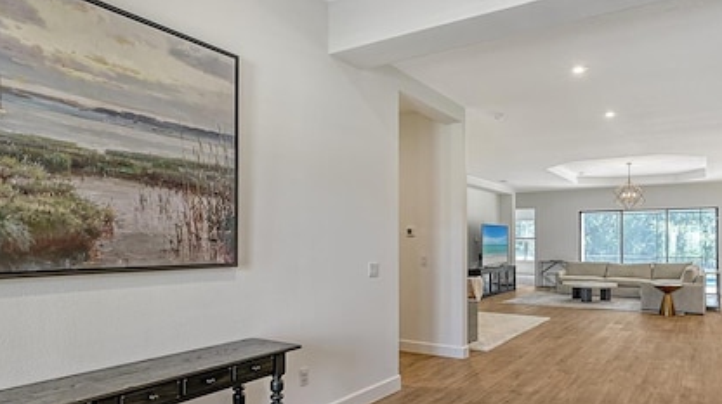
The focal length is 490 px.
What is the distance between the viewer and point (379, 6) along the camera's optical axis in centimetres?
333

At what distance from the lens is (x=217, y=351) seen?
2.50 metres

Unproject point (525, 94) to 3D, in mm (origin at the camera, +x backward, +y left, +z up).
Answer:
(-4935, -1666, 1076)

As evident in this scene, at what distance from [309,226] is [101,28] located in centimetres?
155

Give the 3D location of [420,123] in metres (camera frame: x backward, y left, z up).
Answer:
(-5.53, -0.68, 0.85)

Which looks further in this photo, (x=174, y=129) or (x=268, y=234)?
(x=268, y=234)

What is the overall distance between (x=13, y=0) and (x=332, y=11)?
1.96 metres

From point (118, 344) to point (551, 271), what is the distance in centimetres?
1209

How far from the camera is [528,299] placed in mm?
10143

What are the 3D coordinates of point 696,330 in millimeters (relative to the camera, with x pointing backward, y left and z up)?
(-6487, -4794, -1827)

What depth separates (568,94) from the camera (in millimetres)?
4874

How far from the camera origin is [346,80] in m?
3.70

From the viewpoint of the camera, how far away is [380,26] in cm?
330

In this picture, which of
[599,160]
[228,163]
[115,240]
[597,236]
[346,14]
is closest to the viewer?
[115,240]

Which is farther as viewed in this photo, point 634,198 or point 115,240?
point 634,198

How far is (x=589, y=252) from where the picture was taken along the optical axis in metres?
12.3

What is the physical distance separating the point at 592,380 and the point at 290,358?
2838mm

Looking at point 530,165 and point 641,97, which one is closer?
point 641,97

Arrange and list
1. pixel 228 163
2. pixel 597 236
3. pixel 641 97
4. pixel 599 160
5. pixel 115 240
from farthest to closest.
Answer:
pixel 597 236, pixel 599 160, pixel 641 97, pixel 228 163, pixel 115 240

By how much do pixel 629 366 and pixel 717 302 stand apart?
5717mm

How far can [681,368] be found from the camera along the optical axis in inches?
179

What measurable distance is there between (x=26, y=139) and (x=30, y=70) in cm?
27

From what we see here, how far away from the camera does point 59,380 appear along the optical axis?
202 cm
